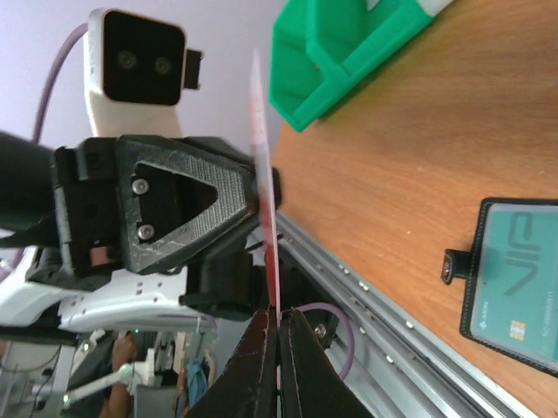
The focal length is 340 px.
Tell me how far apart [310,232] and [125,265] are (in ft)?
1.118

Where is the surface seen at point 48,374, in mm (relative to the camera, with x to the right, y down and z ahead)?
(-504, 372, 749)

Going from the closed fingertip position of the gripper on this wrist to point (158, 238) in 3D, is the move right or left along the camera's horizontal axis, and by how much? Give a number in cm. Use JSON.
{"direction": "left", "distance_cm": 5.5}

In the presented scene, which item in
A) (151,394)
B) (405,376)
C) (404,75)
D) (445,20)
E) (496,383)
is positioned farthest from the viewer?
(151,394)

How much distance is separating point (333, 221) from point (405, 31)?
222 millimetres

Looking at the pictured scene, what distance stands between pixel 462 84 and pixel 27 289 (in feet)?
1.451

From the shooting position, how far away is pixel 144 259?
15.4 centimetres

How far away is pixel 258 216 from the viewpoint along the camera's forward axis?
0.438ft

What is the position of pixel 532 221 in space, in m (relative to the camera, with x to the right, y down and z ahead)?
(0.163, 0.010, 0.216)

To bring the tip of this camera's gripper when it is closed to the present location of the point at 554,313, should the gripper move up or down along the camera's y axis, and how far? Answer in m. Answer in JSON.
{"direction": "down", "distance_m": 0.028}

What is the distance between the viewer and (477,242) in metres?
0.251

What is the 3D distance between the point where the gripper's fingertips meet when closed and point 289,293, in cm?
35.2

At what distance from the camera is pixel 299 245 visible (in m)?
0.508

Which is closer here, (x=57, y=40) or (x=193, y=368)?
(x=57, y=40)

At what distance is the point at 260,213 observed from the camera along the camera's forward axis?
13.0 cm

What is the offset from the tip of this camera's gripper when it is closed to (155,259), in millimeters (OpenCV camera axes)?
(-54, -11, 55)

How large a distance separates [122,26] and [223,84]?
52.2 centimetres

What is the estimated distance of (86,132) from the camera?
0.598 m

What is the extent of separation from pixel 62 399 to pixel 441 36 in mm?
973

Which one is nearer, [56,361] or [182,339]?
[56,361]

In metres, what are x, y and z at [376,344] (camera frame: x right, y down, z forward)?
(0.098, 0.135, 0.335)

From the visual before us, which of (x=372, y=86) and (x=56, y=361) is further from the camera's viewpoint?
(x=56, y=361)

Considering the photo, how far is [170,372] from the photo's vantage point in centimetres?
118.3

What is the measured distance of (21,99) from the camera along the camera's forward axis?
555 mm

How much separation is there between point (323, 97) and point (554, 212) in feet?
0.948

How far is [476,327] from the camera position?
236 millimetres

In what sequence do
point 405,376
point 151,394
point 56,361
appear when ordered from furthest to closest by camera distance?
point 151,394 → point 56,361 → point 405,376
